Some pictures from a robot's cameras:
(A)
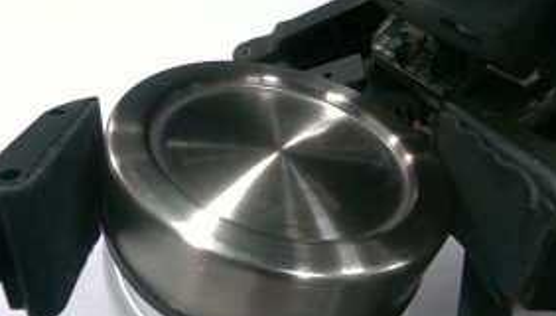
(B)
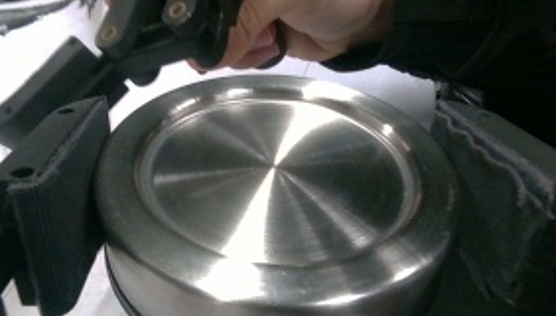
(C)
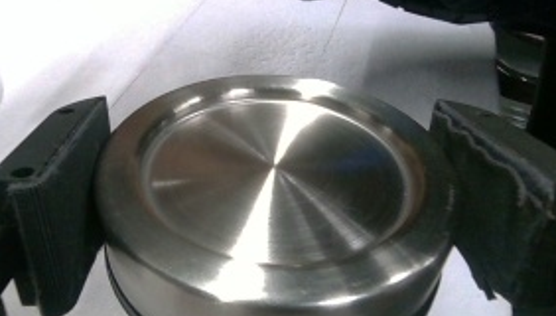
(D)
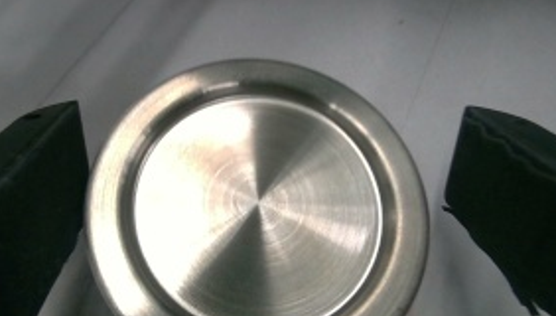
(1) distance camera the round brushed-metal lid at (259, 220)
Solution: ~4 inches
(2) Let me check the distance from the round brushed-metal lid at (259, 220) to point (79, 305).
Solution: ~2 inches
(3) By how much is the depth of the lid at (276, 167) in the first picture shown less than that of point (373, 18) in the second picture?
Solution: 5 inches
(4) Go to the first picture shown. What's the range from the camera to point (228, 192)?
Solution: ~3 inches
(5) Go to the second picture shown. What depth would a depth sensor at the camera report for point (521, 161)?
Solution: ~3 inches
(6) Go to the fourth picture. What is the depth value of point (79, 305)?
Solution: ~4 inches
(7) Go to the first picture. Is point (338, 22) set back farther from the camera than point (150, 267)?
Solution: yes
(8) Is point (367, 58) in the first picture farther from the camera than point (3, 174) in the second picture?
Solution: yes
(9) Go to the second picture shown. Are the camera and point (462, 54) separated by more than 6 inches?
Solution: yes
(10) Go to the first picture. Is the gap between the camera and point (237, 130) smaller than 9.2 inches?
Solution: yes
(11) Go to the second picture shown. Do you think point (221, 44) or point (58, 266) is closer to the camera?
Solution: point (58, 266)
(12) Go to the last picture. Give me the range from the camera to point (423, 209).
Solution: ~4 inches
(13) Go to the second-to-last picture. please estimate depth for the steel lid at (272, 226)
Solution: ~3 inches
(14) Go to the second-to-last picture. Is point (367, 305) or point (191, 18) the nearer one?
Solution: point (367, 305)
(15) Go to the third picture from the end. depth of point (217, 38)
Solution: ~5 inches
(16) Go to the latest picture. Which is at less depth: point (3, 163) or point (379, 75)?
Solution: point (3, 163)
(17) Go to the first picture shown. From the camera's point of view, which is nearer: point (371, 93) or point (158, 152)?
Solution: point (158, 152)
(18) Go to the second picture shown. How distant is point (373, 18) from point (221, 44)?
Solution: ~4 inches
